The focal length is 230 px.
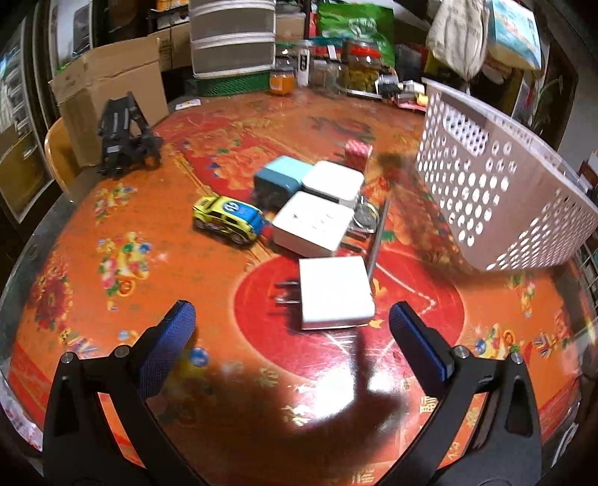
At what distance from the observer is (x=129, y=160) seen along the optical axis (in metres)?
0.252

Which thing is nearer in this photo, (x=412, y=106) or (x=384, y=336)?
(x=384, y=336)

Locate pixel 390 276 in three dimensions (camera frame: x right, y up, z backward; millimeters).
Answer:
(77, -33, -168)

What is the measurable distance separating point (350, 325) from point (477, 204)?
143mm

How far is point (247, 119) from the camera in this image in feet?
1.229

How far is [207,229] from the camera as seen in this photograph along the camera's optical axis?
0.638 feet

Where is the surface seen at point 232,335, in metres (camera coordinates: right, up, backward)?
(-0.039, -0.065, -0.135)

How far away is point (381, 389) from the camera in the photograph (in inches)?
4.37

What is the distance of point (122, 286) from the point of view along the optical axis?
5.85 inches

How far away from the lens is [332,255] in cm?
15.3

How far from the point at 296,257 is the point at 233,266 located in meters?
0.049

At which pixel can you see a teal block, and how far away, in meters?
(279,180), 0.192 meters

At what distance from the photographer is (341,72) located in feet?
1.471

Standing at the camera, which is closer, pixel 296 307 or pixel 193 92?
pixel 296 307

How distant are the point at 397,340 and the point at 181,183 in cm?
25.7

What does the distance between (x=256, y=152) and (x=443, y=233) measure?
9.71 inches

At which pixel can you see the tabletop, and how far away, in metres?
[123,209], 0.210 metres

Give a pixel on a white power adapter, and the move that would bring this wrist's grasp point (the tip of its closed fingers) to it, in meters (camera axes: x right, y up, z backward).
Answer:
(312, 224), offset (0.014, 0.042, -0.031)

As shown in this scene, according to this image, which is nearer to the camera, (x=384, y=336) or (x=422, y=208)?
(x=384, y=336)

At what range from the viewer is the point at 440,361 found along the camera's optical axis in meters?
0.059
